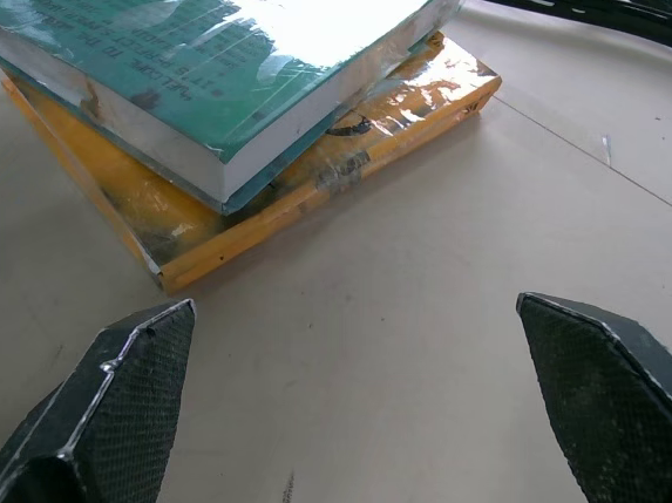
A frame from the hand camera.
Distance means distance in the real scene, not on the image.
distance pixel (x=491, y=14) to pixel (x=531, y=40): 1.4 inches
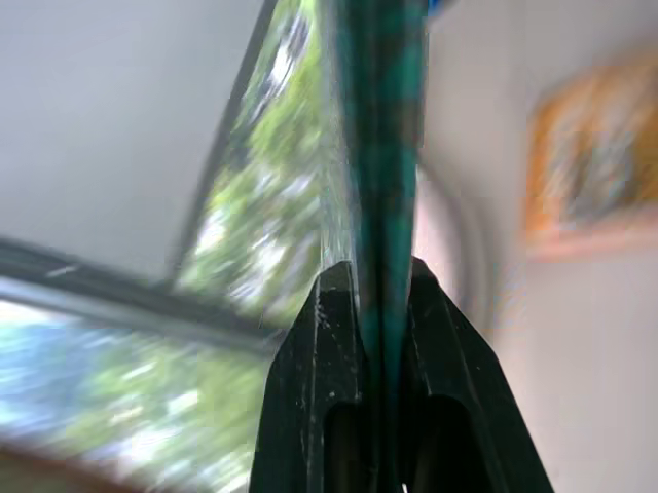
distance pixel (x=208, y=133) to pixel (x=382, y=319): 23.3 inches
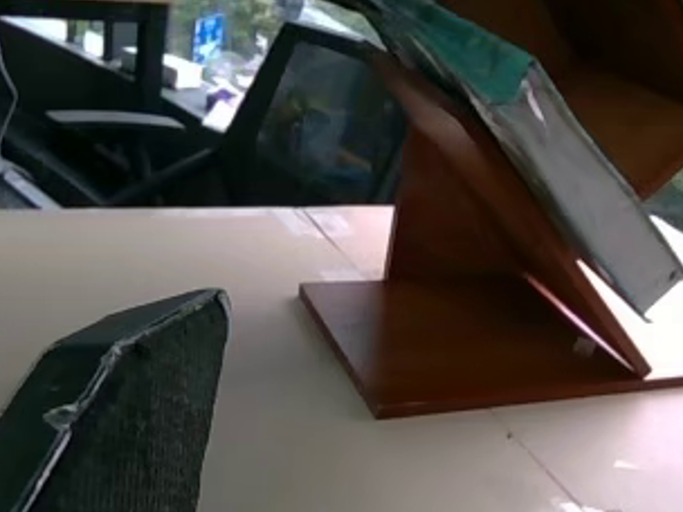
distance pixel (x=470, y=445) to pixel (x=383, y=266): 8.4 inches
